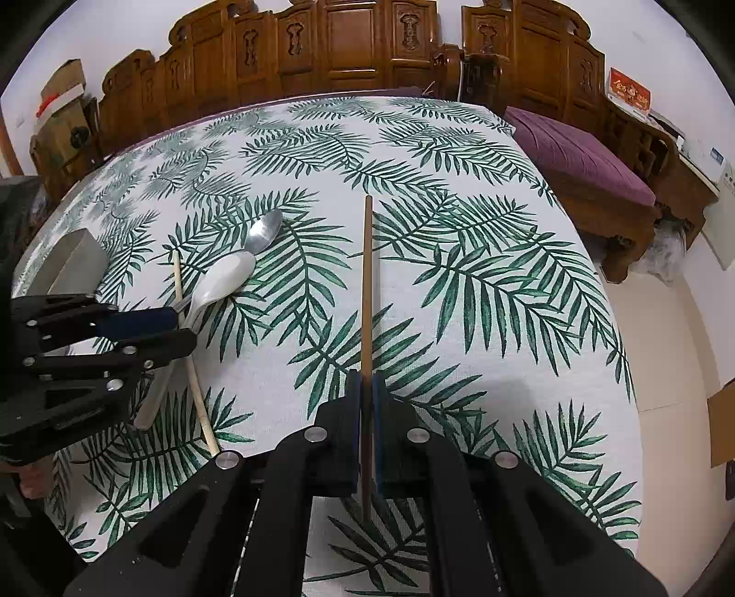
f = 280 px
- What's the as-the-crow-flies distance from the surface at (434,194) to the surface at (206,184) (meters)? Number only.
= 0.278
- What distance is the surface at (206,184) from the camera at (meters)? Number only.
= 0.294
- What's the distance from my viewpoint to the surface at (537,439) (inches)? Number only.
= 4.9
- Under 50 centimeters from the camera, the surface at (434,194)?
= yep
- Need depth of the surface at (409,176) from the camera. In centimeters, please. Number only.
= 26.4
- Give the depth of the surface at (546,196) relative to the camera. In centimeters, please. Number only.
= 24.8
